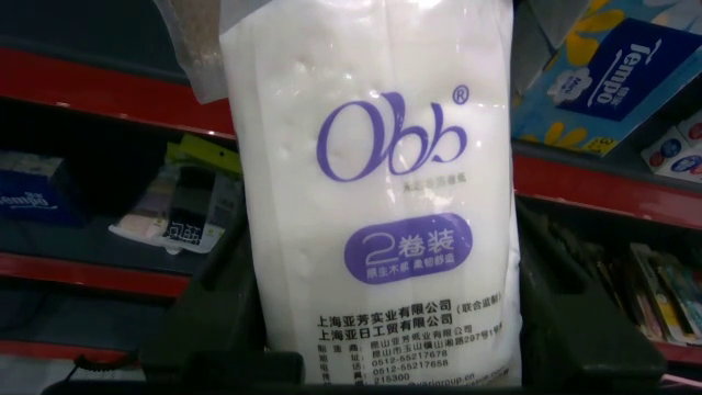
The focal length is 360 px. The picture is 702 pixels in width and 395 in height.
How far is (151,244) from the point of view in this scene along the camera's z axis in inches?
24.90

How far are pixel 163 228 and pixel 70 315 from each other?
1.607 feet

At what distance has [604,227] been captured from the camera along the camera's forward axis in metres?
0.782

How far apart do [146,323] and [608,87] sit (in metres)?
1.007

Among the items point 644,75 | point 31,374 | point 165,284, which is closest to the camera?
point 644,75

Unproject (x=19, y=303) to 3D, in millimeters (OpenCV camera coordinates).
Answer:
(-785, 254, 856)

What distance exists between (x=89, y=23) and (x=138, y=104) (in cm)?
9.7

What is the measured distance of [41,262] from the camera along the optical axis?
0.595m

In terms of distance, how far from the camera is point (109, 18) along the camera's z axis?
12.94 inches

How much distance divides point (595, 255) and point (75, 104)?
2.960ft

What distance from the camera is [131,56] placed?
30.4 cm

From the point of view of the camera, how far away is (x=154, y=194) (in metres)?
0.659

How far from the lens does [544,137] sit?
0.346 m

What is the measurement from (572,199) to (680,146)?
0.110 meters

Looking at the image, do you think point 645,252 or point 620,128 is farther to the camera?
point 645,252

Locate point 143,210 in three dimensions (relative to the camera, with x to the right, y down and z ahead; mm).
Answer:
(-367, 23, 640)

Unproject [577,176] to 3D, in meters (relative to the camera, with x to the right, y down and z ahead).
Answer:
(0.232, -0.021, 0.363)

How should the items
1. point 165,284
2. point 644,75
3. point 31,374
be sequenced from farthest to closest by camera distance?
point 31,374, point 165,284, point 644,75

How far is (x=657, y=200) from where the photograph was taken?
37.8 cm

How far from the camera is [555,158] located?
0.355 metres

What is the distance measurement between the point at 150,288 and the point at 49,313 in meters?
0.448

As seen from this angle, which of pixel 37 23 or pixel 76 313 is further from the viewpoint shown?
pixel 76 313

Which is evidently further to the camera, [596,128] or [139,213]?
[139,213]
